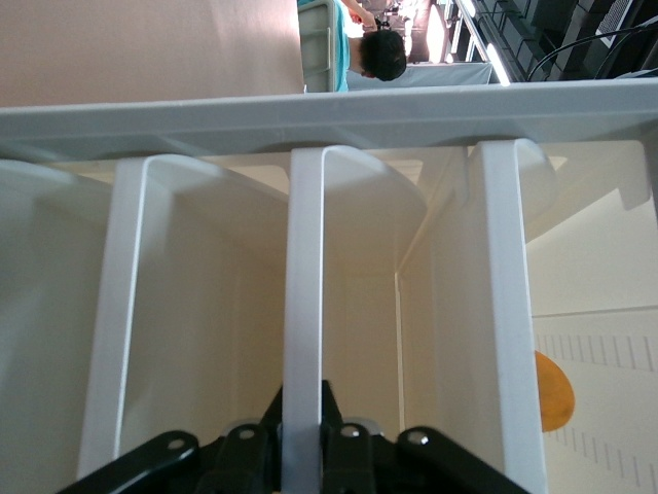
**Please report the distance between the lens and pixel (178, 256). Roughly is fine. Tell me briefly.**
The distance from the camera to pixel (178, 256) is 0.18 m.

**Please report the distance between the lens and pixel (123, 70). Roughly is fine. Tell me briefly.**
The distance from the camera to pixel (123, 70) is 0.29 m.

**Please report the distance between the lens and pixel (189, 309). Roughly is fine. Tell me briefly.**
The distance from the camera to pixel (189, 309) is 0.19 m.

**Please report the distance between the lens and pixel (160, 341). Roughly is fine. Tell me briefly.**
The distance from the camera to pixel (160, 341) is 0.16 m.

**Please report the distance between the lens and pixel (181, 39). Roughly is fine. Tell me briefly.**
The distance from the camera to pixel (181, 39) is 0.38 m.

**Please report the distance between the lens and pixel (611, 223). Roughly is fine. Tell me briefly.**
The distance from the camera to pixel (611, 223) is 0.17 m.

